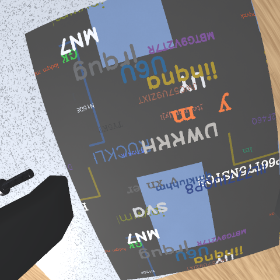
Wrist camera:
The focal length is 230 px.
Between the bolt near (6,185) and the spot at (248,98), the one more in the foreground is the spot at (248,98).
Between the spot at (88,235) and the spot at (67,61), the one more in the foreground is the spot at (67,61).
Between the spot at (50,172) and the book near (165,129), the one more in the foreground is the book near (165,129).
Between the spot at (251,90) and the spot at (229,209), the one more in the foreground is the spot at (251,90).
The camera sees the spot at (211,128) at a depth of 15 cm.
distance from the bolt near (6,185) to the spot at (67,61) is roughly 12 cm
